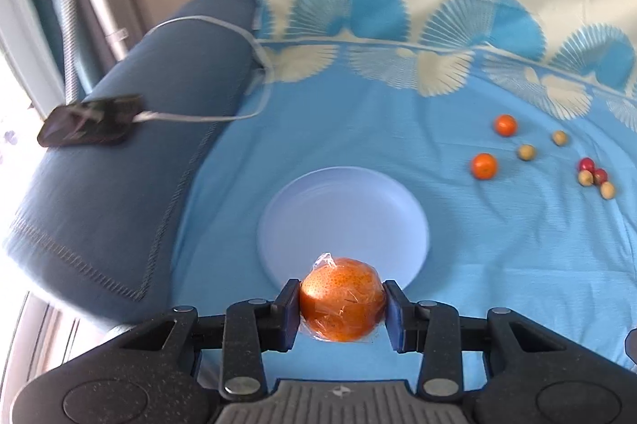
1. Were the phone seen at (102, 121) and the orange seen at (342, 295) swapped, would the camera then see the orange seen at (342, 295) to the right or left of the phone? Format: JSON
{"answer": "left"}
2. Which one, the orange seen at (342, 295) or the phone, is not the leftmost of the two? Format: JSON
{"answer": "the orange"}
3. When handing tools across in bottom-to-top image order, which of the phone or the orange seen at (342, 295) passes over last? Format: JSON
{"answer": "the phone"}
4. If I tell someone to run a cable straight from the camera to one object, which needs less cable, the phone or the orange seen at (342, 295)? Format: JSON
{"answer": "the orange"}
